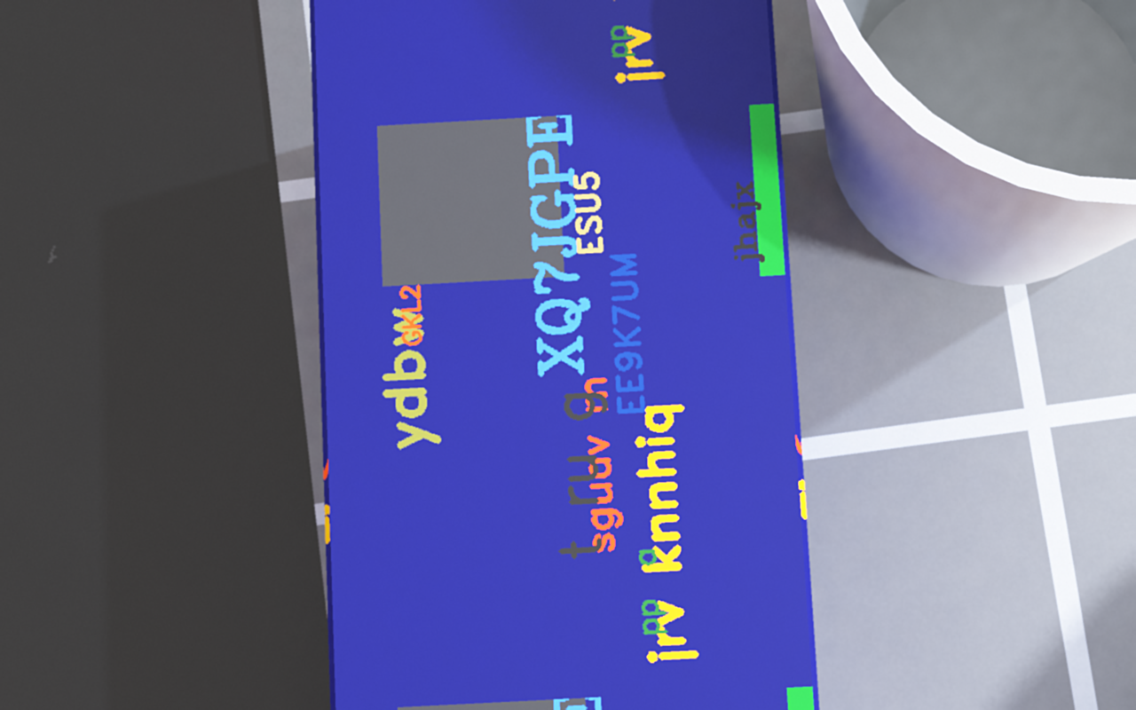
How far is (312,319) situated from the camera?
15.53 inches

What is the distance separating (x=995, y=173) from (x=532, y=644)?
0.284ft

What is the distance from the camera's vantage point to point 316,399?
0.392m

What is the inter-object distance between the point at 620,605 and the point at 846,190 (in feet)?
0.347

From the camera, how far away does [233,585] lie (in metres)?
0.390

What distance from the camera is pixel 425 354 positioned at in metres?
0.315

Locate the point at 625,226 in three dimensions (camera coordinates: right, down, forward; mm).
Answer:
(8, -18, 317)

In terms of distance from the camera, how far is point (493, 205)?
318mm

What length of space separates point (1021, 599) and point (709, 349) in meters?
0.097

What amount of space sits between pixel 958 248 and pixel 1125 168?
53 millimetres

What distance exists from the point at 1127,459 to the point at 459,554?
0.433 feet

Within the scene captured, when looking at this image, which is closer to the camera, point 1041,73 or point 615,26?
point 615,26

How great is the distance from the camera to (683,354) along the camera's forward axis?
0.314m

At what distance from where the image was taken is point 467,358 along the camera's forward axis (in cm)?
31.5

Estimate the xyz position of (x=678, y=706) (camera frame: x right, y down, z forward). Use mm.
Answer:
(15, 46, 306)

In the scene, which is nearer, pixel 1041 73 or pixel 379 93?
pixel 379 93

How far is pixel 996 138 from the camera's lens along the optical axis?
39.2 cm

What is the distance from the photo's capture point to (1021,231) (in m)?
0.319

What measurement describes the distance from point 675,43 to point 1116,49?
0.107 meters

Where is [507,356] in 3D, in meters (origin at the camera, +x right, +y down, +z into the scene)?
(-0.008, 0.000, 0.315)
